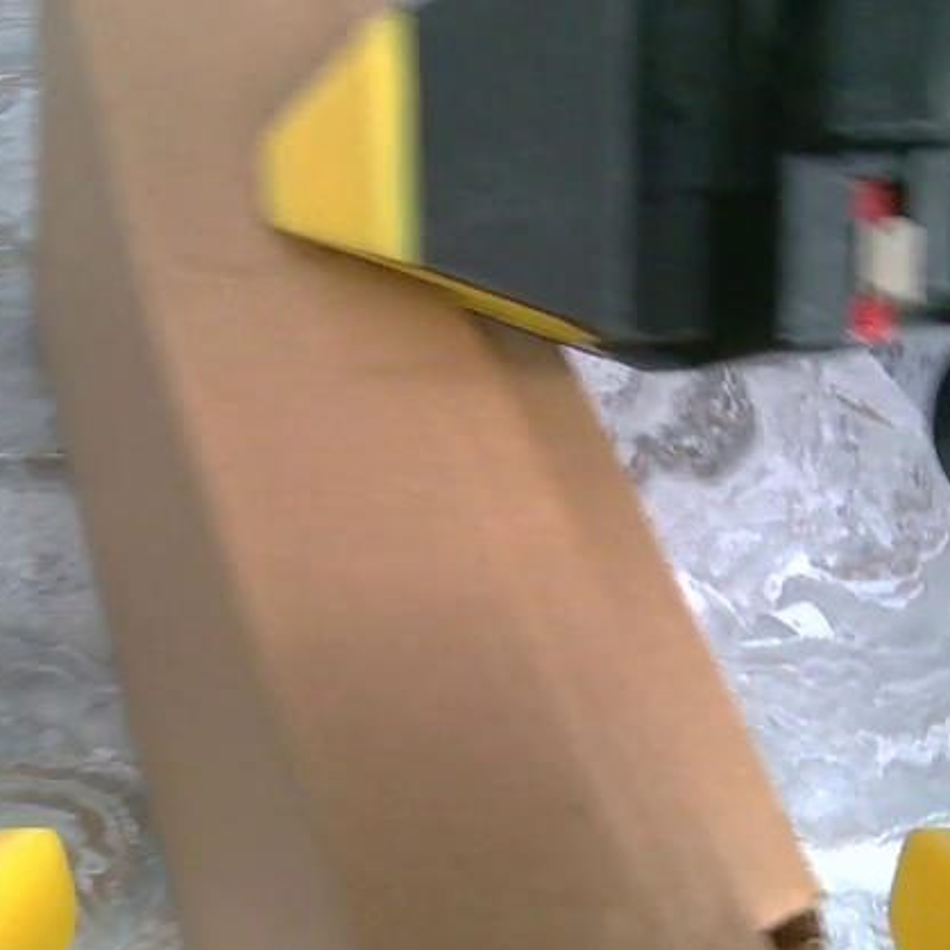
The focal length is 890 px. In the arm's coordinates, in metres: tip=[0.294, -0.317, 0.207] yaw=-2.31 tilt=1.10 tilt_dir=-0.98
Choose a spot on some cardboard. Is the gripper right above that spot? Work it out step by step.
Cardboard: at (479, 840)
Spot straight below the gripper: (373, 937)
Gap right in the picture ≈ 0.011 m
Gap up in the picture ≈ 0.012 m
Picture right, in the arm's axes = (cos(yaw), sin(yaw)) = (cos(-2.31), sin(-2.31)) = (-0.674, -0.739)
Picture up, in the arm's axes = (-sin(yaw), cos(yaw)) = (0.739, -0.674)
Move = gap right × picture right + gap up × picture up = 0.011 × (-0.674, -0.739) + 0.012 × (0.739, -0.674) = (0.001, -0.016) m
Target = tip + move = (0.294, -0.317) + (0.001, -0.016) = (0.295, -0.333) m
Distance to move = √(0.001² + (-0.016)²) = 0.016 m
Lined up (within 0.02 m)? 0.016 < 0.02, so yes
